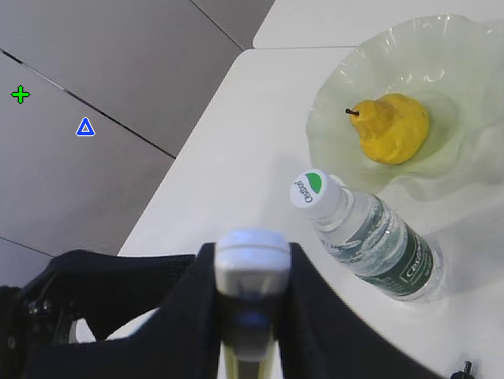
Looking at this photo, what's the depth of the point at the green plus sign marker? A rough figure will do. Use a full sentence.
The distance between the lens and the point at the green plus sign marker is 39in.
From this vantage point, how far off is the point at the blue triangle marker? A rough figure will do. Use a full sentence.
The distance between the camera and the point at the blue triangle marker comes out to 44in.
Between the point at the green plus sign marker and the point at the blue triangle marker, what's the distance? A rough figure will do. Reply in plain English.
Straight-line distance, the point at the green plus sign marker to the point at the blue triangle marker: 7in.
